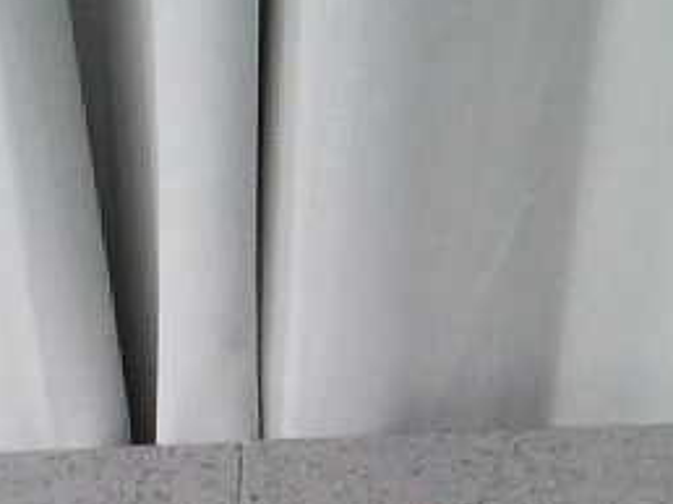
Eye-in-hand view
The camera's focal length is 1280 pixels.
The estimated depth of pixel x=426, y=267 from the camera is 49.9 centimetres.
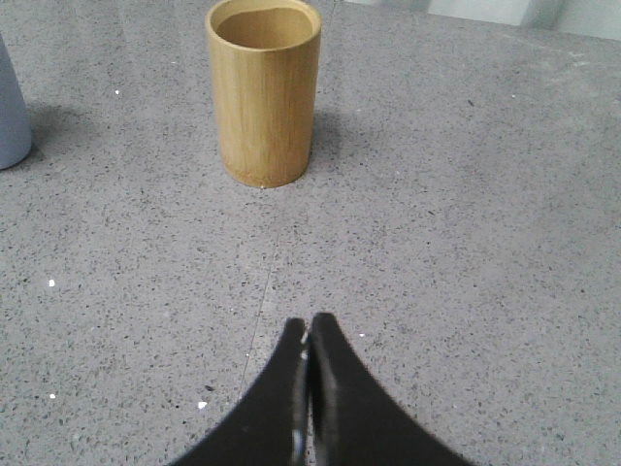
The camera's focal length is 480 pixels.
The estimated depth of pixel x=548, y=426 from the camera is 29.7 centimetres.
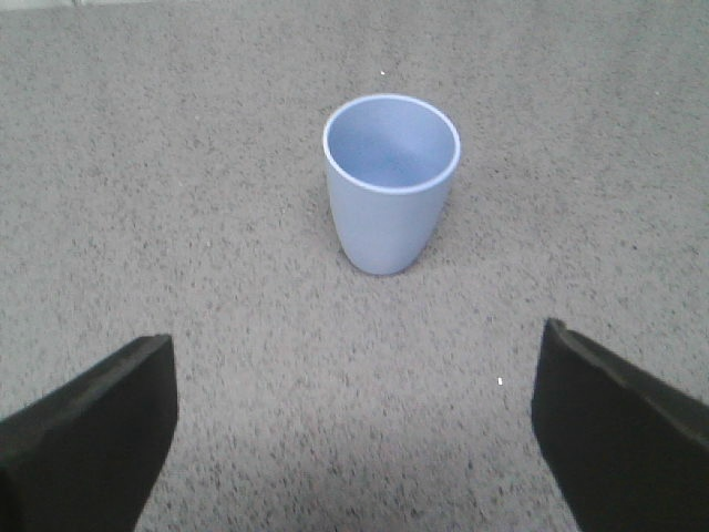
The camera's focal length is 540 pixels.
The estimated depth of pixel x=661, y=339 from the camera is 35.5 centimetres.
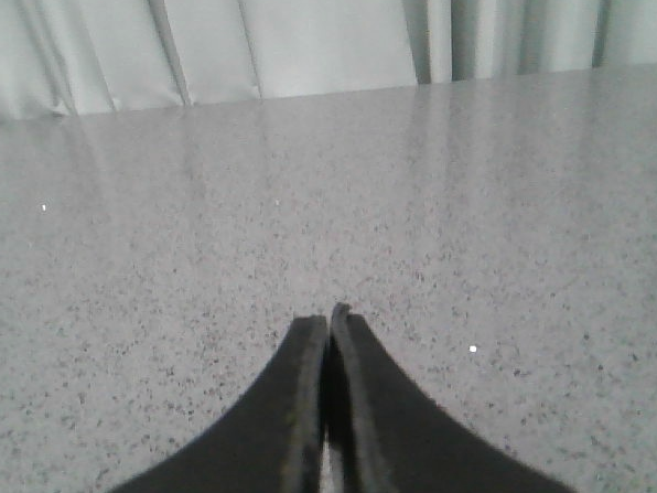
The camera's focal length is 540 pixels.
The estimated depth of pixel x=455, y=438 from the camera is 7.2 centimetres.
